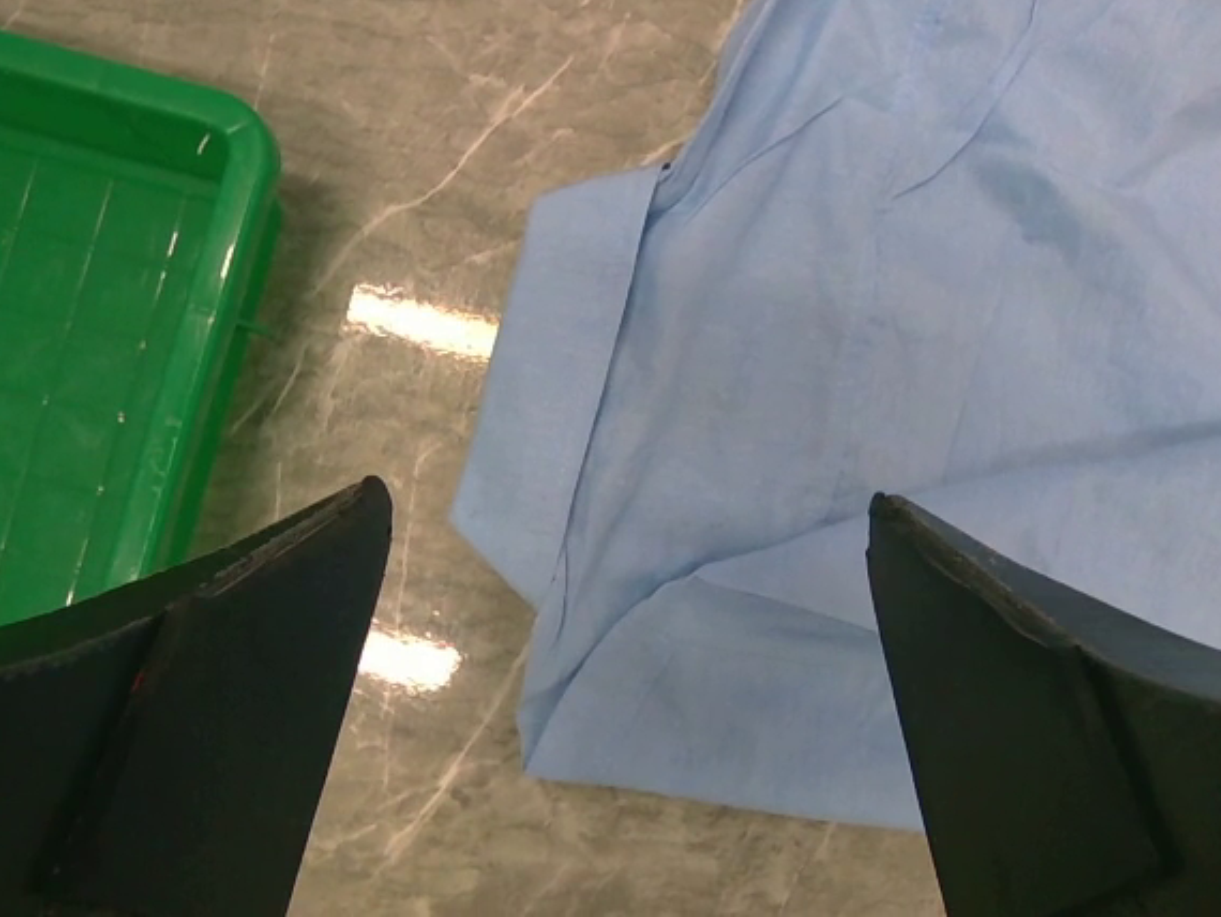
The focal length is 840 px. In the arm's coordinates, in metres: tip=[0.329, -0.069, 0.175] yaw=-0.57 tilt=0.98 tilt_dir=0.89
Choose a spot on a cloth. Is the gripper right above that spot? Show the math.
Cloth: pixel (988, 251)
Going straight down, the gripper lands at: (581, 494)
Gap right in the picture ≈ 0.161 m
Gap up in the picture ≈ 0.097 m
Picture right, in the arm's axes = (cos(yaw), sin(yaw)) = (cos(-0.57), sin(-0.57)) = (0.842, -0.540)
Picture up, in the arm's axes = (-sin(yaw), cos(yaw)) = (0.540, 0.842)
Move = gap right × picture right + gap up × picture up = 0.161 × (0.842, -0.540) + 0.097 × (0.540, 0.842) = (0.188, -0.005) m
Goal = tip + move = (0.329, -0.069) + (0.188, -0.005) = (0.517, -0.074) m
Length of the move = √(0.188² + (-0.005)²) = 0.188 m
Lined up (within 0.02 m)? 0.188 ≥ 0.02, so no
